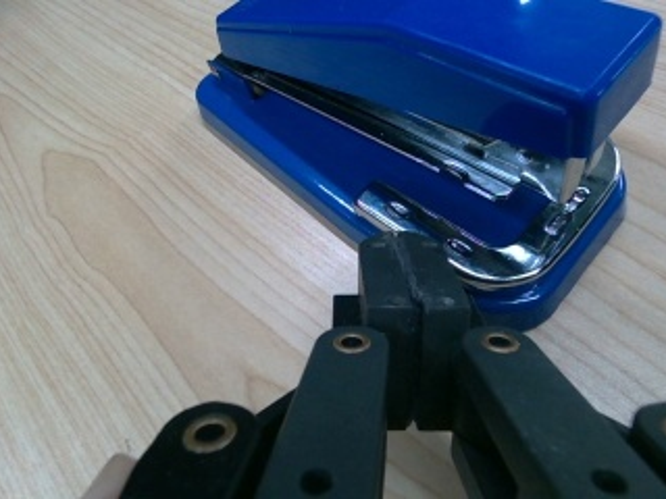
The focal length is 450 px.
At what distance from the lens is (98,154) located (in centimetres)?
16.9

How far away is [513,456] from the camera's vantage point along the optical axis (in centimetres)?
5.3

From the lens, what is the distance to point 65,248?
0.487ft

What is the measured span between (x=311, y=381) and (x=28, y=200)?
0.149 meters

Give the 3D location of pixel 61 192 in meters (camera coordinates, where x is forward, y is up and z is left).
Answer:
(0.163, 0.020, 0.094)

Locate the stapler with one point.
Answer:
(421, 115)

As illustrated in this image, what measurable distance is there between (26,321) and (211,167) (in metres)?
0.071

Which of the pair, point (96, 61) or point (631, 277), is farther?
point (96, 61)

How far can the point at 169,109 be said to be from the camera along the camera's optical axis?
0.571 ft

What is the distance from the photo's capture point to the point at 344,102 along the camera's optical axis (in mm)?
127

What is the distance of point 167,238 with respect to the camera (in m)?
0.141

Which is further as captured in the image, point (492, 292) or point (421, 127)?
point (421, 127)

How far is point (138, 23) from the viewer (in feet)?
0.700

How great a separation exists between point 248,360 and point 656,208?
0.361 ft

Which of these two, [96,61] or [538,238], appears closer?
[538,238]

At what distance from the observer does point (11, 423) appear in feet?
0.394

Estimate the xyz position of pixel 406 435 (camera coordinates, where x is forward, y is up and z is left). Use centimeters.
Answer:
(8.4, -3.5, -1.4)

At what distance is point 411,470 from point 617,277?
6.6 cm
